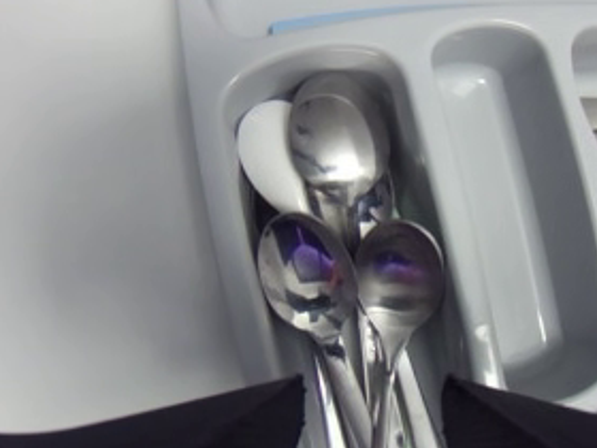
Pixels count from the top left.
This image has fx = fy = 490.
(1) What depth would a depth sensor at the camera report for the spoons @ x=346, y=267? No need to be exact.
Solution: 14 cm.
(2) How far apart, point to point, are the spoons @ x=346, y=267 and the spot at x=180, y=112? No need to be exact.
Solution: 9 cm.
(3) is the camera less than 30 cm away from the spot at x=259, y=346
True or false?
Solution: True.
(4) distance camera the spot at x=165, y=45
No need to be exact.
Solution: 18 cm.
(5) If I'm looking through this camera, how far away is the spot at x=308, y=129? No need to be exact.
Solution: 16 cm.
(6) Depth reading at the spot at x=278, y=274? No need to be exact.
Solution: 14 cm.
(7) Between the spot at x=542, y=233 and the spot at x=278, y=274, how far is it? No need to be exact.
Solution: 10 cm.
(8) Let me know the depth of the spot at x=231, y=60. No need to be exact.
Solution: 15 cm.
